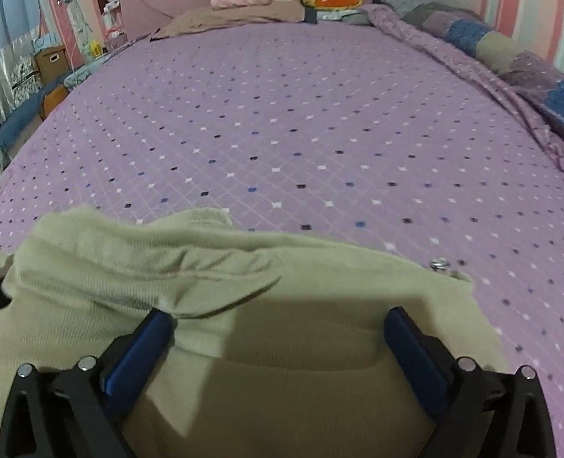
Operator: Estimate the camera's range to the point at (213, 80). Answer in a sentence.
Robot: It's 0.453m away.
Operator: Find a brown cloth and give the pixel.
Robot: (232, 14)
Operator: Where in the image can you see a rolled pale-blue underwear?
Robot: I can't answer that: there isn't a rolled pale-blue underwear in the photo.
